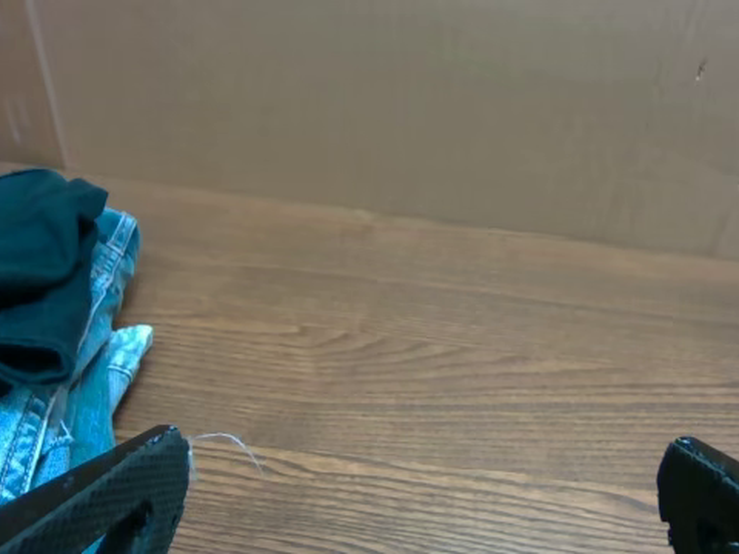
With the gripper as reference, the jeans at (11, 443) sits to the left.
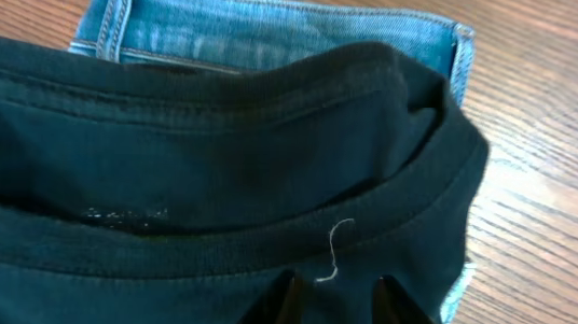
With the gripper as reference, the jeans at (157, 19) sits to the left.
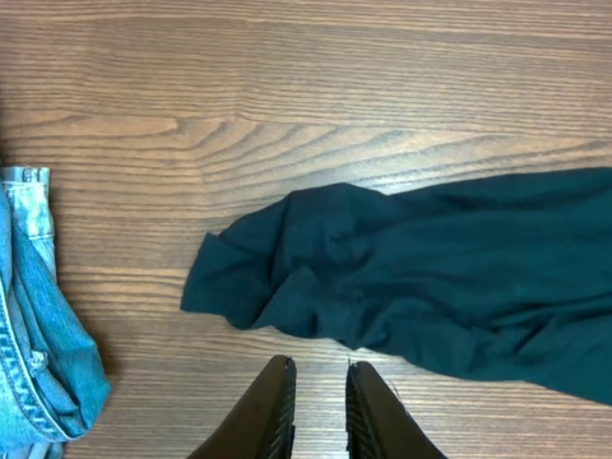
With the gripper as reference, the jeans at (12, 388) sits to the left.
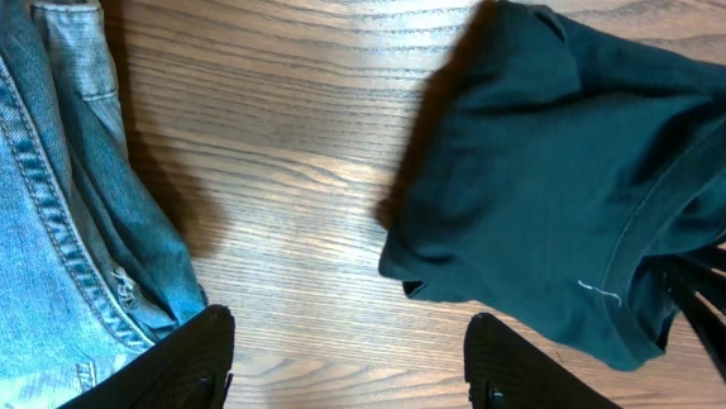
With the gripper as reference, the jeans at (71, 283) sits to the left.
